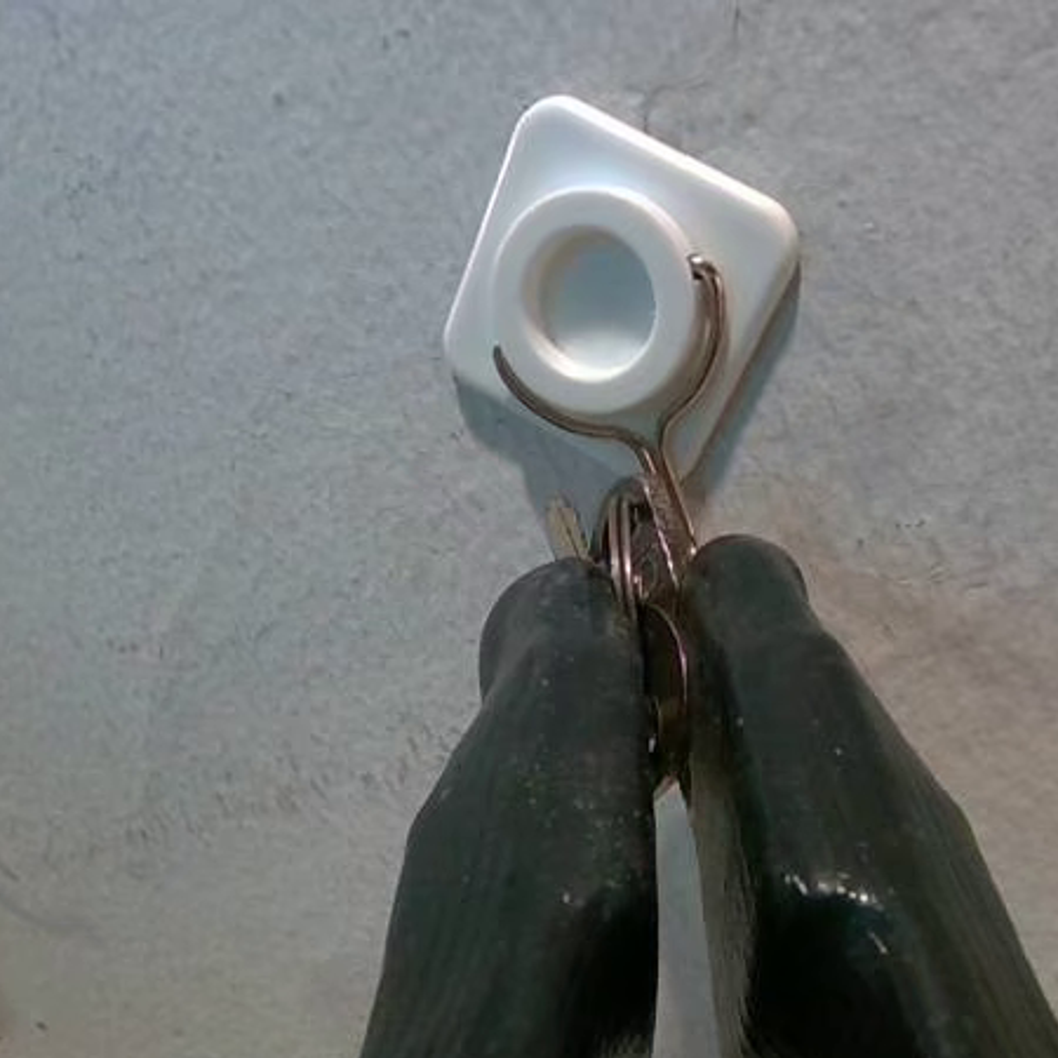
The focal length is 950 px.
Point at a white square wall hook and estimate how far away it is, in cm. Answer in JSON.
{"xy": [577, 288], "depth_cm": 12.3}
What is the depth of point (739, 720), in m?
0.07
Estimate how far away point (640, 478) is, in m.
0.13
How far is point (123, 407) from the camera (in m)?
0.17
